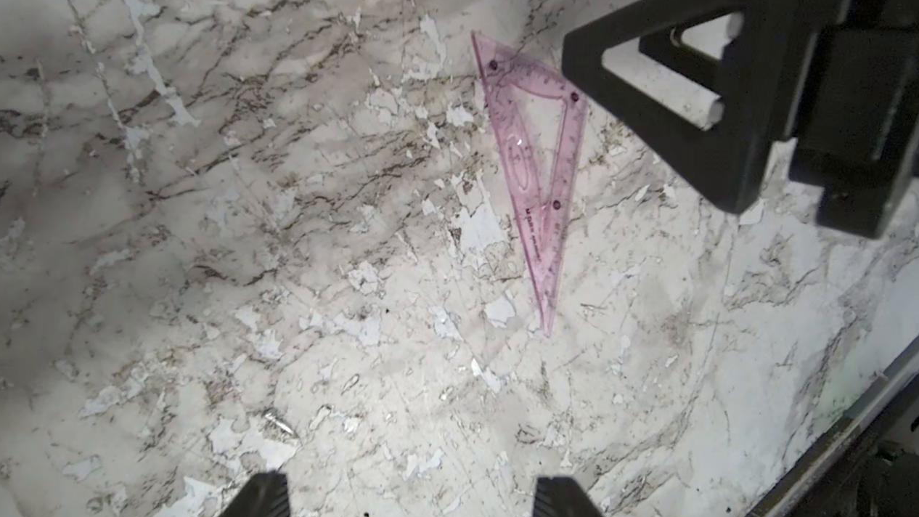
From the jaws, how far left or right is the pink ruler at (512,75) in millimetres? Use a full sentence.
The side offset from the fingertips to the pink ruler at (512,75) works out to 47 mm right.
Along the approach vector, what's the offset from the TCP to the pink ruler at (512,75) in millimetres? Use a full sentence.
The along-axis distance from the fingertips to the pink ruler at (512,75) works out to 165 mm.
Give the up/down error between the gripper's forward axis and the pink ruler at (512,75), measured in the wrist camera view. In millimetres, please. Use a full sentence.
The vertical component of the pink ruler at (512,75)'s offset from the gripper axis, in the wrist image, is 43 mm up.
